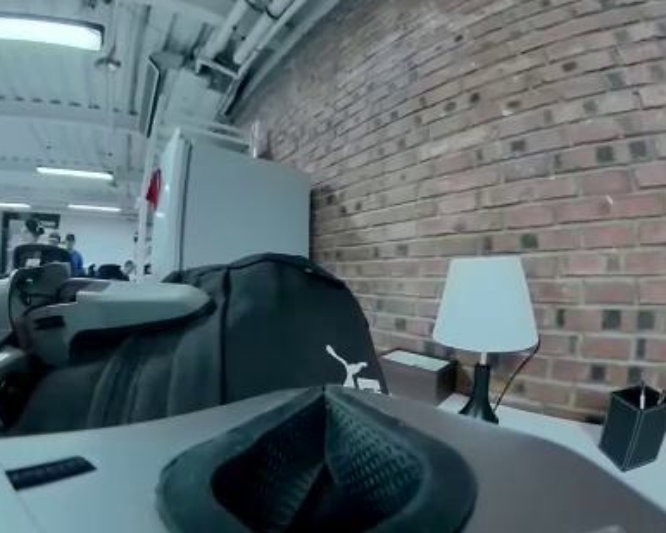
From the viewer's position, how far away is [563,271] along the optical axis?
0.469 meters

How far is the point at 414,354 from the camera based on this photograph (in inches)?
29.06

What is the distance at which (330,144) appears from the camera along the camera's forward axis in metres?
1.063

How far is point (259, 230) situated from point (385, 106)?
639mm

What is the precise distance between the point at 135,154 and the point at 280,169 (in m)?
3.457

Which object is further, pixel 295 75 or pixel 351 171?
pixel 295 75

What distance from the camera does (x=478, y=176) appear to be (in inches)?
24.12

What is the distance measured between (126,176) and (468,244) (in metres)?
4.433

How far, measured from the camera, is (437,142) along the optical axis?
69.8cm

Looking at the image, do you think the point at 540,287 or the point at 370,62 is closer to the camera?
the point at 540,287

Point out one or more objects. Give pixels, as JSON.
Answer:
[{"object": "black mesh strap", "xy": [314, 487]}]

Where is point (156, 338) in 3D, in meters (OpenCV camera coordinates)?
(-0.100, 0.042, 0.129)

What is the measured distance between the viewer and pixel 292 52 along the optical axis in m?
1.362

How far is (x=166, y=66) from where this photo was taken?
148.4 cm

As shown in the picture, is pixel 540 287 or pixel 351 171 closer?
pixel 540 287

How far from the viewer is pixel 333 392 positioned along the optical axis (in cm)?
10.3

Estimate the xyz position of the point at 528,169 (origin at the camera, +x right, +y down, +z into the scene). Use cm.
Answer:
(46.8, -22.6, 51.7)

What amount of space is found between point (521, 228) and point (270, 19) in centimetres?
161.4
